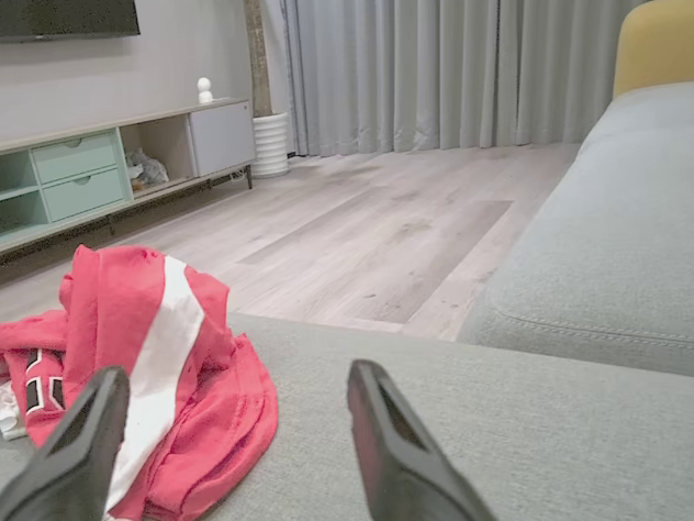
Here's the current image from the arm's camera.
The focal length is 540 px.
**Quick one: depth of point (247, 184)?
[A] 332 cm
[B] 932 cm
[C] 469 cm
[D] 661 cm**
[A]

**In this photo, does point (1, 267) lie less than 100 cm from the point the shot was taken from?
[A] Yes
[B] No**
[B]

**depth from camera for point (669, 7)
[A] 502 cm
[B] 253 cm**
[B]

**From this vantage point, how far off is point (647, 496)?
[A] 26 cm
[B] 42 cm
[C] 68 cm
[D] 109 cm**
[A]

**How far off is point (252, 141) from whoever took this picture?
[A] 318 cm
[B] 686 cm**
[A]

